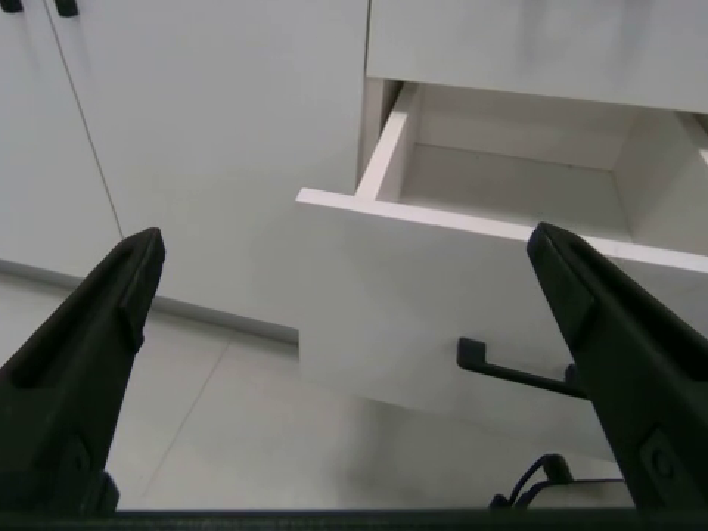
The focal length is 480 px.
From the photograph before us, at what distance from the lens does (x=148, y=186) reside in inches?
26.51

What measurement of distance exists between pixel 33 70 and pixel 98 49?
0.383 ft

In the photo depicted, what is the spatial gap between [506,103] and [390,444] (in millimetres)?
531

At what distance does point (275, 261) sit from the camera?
70.6 centimetres

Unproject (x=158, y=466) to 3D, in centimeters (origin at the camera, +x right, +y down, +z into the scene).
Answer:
(-30.2, 31.1, 71.5)

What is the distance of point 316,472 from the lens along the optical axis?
2.373ft

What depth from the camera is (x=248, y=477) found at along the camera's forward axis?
713 mm

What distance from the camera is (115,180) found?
679mm

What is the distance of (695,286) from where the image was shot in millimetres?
296

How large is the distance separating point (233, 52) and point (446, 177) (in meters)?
0.321

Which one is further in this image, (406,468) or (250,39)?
(406,468)

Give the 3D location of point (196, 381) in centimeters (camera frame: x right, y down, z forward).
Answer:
(-27.2, 20.0, 81.1)

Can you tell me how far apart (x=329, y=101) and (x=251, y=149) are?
124 mm

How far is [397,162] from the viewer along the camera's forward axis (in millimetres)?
521

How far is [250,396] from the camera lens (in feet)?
2.617

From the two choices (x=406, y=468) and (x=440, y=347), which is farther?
(x=406, y=468)
